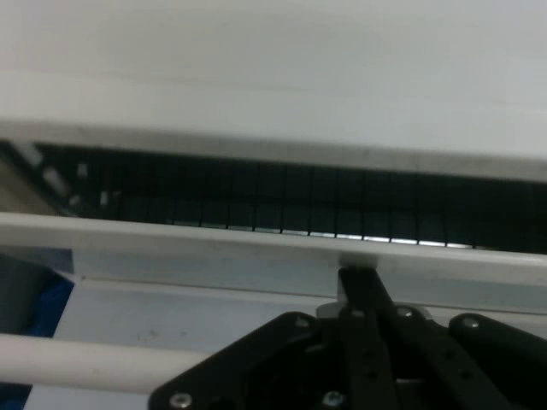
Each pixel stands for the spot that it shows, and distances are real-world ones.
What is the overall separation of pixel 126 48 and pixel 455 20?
0.130 meters

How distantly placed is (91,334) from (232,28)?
36.1 centimetres

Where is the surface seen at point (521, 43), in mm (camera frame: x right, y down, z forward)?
(96, -63, 203)

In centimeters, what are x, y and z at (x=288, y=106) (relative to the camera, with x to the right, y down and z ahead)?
(0.5, -3.7, 19.3)

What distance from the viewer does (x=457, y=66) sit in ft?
0.653

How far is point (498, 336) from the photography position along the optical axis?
0.128 metres

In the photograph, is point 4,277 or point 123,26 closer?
point 123,26

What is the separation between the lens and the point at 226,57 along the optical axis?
0.659 feet

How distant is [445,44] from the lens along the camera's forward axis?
203 mm

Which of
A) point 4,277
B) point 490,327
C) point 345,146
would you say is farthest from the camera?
point 4,277

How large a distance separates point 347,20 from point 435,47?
0.036 metres

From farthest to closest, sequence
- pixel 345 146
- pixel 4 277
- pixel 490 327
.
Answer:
pixel 4 277 → pixel 345 146 → pixel 490 327

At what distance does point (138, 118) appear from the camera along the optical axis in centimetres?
19.1

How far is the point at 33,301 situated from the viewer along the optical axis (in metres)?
0.693

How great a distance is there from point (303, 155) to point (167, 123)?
0.051 meters

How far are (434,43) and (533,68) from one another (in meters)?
0.038

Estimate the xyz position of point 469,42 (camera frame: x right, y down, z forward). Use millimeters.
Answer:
(76, -63, 203)

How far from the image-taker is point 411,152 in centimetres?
18.7

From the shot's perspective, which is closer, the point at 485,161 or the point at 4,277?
the point at 485,161

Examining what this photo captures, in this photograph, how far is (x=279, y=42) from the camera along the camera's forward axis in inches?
7.94

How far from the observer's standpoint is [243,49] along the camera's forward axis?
202mm

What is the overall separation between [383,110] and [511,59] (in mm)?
56
